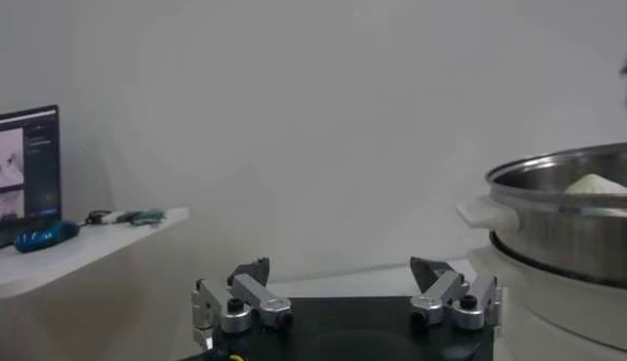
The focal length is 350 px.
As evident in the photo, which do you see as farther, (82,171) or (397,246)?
(82,171)

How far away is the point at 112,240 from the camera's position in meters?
0.497

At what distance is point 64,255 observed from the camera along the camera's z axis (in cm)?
44.0

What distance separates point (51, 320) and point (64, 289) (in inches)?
3.71

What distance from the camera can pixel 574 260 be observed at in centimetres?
28.0

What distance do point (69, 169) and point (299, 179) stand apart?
56.0cm

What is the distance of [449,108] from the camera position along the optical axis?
702mm

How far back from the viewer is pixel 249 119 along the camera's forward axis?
2.527 ft

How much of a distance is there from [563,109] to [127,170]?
0.940 m

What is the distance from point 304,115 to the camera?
75.1 centimetres

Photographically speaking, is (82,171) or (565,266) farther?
(82,171)

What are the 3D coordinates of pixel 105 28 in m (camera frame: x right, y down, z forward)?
(-0.469, -0.342, 0.796)

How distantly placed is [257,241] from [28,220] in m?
0.458

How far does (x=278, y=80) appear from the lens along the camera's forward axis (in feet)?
2.463

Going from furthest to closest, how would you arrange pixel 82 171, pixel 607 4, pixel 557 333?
pixel 82 171 → pixel 607 4 → pixel 557 333

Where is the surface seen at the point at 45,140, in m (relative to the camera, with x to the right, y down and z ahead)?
(-0.554, -0.083, 0.733)

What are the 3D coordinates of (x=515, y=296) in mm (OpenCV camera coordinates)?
(214, 123, 363)

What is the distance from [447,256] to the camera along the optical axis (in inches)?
29.09

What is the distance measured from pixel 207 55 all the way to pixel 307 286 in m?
0.539

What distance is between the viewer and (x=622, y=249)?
0.818 ft

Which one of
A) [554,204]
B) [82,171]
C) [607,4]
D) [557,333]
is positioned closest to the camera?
[554,204]

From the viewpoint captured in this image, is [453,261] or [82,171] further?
[82,171]

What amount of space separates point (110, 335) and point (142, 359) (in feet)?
0.326
